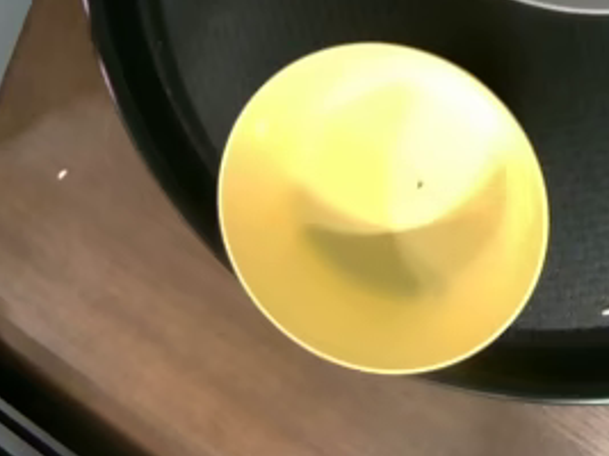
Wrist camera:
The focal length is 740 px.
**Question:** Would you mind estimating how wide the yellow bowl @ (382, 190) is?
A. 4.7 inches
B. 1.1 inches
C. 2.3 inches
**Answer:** A. 4.7 inches

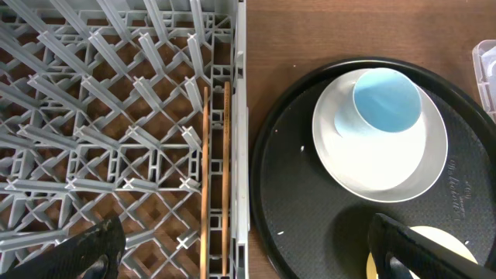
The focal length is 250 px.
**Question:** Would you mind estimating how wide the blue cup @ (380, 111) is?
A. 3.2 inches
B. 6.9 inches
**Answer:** A. 3.2 inches

